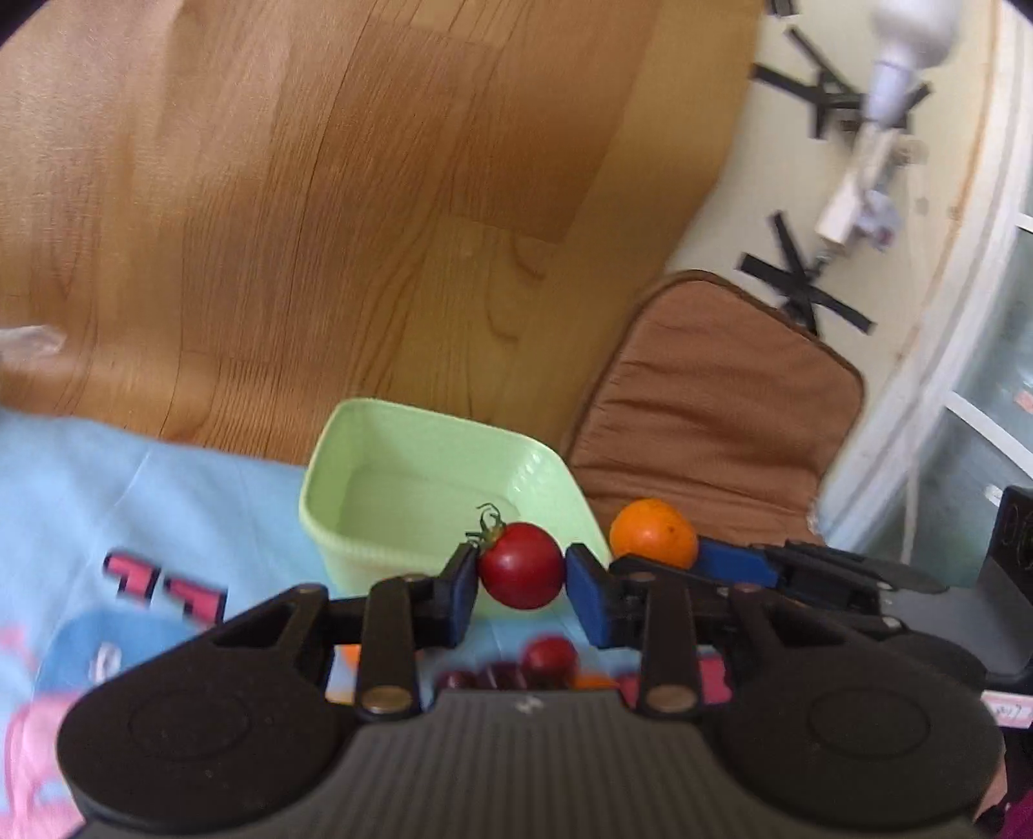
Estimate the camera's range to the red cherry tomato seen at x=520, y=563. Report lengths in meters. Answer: 0.140
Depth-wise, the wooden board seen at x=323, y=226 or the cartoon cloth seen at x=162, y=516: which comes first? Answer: cartoon cloth
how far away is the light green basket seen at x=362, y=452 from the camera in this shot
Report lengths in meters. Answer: 0.325
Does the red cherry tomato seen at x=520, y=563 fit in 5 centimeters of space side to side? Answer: Yes.
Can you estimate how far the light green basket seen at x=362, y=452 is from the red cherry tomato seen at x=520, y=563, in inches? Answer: 8.6
